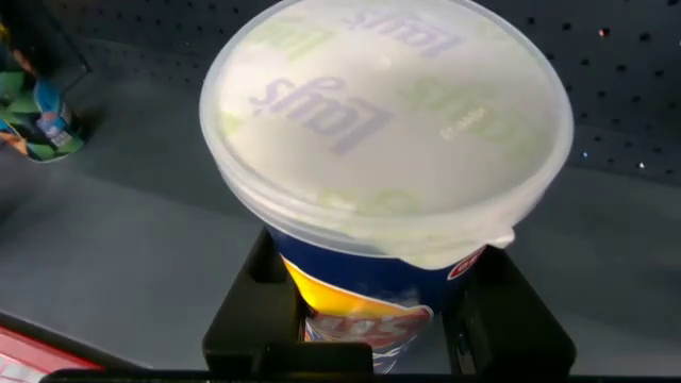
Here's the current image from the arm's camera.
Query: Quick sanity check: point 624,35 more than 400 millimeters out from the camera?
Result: No.
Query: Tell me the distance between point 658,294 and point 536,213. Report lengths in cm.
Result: About 10.8 centimeters.
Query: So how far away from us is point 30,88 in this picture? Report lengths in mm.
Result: About 318 millimeters.
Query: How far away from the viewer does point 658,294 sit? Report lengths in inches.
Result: About 11.2 inches.
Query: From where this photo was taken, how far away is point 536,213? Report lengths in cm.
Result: About 33.1 centimeters.
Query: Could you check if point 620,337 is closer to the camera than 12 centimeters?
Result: No.
